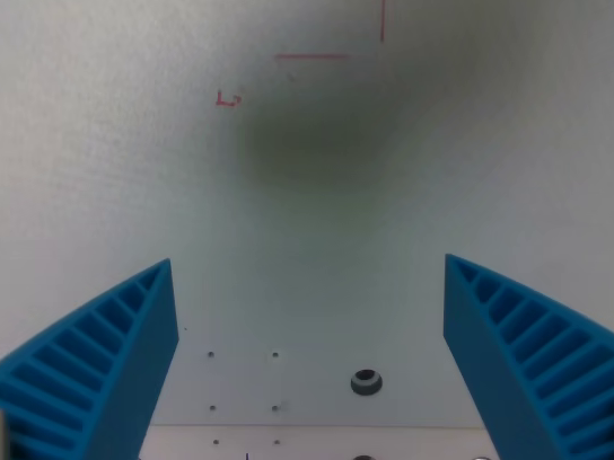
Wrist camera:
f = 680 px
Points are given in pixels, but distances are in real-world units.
### Can you measure the spot at pixel [161, 60] to the spot at pixel [396, 219]? Roughly is fine. Spell it out.
Eleven centimetres

### Can you measure the spot at pixel [406, 281] to the spot at pixel [29, 212]? Roughly is fine. Spell it out.
Sixteen centimetres

### Can you measure the spot at pixel [502, 153] to the spot at pixel [316, 3]? Roughly is fine. Spell it out.
Nine centimetres

### closer to camera: the spot at pixel [396, 219] or the spot at pixel [333, 5]?
The spot at pixel [333, 5]

### From the camera, how far is the spot at pixel [502, 153]? Roughly is fine. Spell it out.
Twenty-seven centimetres

### the spot at pixel [406, 281] or the spot at pixel [161, 60] nearer to camera
The spot at pixel [161, 60]

### What distance is the spot at pixel [29, 212] from the camera at? Roughly is fine. Spell it out.
Twenty-eight centimetres

